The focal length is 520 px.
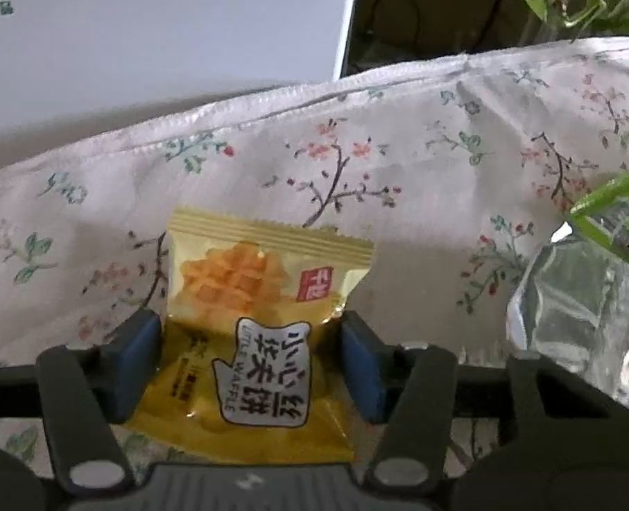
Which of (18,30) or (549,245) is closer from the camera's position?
(549,245)

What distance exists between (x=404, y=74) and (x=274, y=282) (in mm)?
167

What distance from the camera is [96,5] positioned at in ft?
0.625

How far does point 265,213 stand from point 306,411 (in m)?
0.089

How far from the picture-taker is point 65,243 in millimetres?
180

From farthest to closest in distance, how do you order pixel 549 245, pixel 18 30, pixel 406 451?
pixel 18 30 > pixel 549 245 > pixel 406 451

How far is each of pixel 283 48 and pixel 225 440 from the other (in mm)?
173

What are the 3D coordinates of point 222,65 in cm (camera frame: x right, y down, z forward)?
(-4.2, -8.9, 22.9)

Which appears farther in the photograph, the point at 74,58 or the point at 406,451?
the point at 74,58

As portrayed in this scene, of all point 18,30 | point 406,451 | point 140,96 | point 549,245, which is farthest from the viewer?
point 140,96

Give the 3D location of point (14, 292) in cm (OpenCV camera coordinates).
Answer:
(-10.7, 1.6, 16.5)

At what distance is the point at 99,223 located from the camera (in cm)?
18.8

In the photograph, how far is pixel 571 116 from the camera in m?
0.266

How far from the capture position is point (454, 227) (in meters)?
0.207

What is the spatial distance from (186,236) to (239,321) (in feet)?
0.111

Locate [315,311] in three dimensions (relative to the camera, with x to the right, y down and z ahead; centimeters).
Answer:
(0.1, 1.6, 14.6)

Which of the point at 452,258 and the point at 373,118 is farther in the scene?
the point at 373,118

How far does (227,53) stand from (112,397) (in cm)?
17.7

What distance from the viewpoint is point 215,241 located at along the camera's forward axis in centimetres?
15.8

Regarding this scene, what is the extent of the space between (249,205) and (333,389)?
89 millimetres

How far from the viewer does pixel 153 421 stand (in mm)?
128

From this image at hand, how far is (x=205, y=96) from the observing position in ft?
0.793

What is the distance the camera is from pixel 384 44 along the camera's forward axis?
2.240 ft
